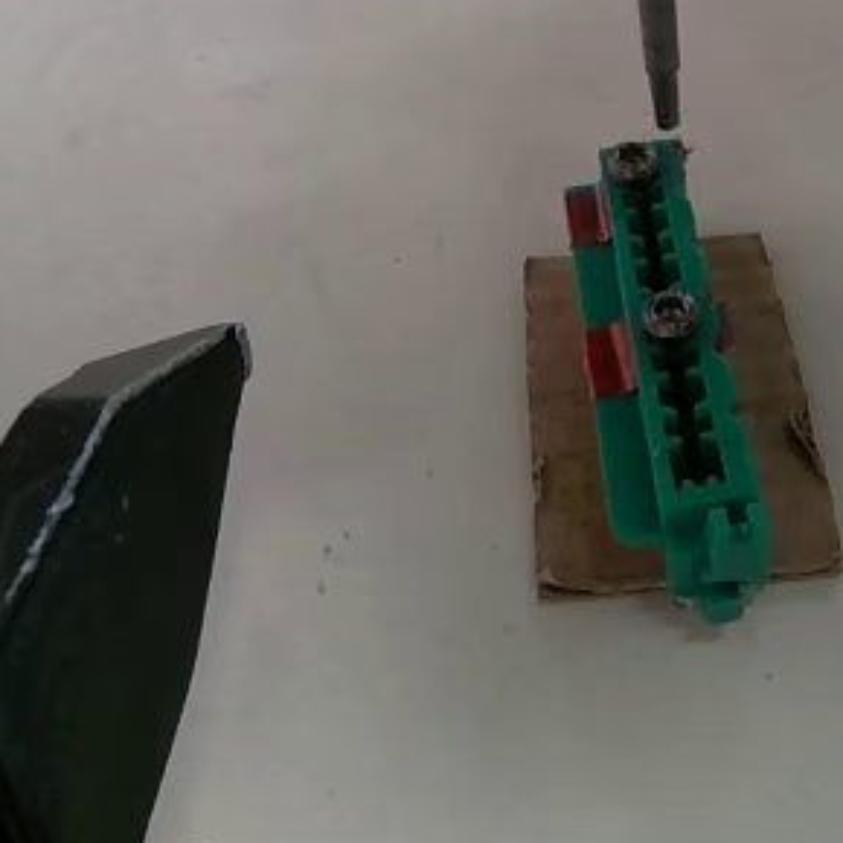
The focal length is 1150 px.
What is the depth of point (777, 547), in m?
0.103
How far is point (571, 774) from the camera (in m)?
0.094
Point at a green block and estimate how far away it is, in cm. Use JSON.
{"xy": [681, 483], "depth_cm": 9.7}
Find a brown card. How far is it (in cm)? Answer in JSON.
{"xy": [579, 556], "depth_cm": 10.5}
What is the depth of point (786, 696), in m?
0.096
